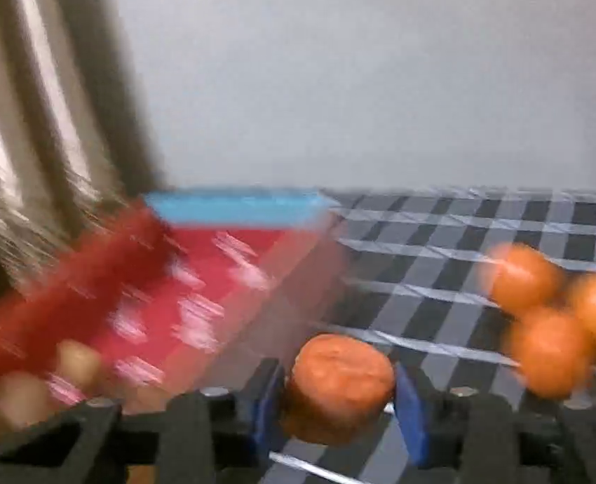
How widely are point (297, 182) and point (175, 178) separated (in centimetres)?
20.0

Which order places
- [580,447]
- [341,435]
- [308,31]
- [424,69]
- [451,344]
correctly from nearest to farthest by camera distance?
[580,447] < [341,435] < [451,344] < [424,69] < [308,31]

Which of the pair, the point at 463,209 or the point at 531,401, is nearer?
the point at 531,401

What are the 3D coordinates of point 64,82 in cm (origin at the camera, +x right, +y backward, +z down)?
(-30.2, -59.7, -20.2)

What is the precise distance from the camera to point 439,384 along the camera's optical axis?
0.249m

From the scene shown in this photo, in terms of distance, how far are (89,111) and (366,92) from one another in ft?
1.221

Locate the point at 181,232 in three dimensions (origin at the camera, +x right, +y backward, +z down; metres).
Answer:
(-0.095, -0.415, -0.008)

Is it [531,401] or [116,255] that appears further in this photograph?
[116,255]

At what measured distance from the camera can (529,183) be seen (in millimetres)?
433

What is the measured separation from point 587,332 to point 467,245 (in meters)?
0.147

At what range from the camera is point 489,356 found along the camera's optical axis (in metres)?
0.255

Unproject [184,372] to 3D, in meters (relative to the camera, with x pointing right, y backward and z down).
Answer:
(-0.049, -0.213, 0.055)

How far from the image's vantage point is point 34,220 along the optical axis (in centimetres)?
63.2

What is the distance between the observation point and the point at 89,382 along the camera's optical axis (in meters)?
0.289

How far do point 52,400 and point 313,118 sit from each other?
38.0 centimetres

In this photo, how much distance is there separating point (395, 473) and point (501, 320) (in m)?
0.115

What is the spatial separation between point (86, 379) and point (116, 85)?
0.490 meters

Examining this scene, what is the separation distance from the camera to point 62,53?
586 mm

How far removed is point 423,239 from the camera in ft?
1.231

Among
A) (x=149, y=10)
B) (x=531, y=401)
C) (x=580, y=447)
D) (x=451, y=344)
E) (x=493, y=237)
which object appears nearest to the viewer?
(x=580, y=447)

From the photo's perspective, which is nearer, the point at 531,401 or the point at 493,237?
the point at 531,401

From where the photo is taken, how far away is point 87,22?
626 millimetres

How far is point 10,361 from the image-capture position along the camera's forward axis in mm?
301
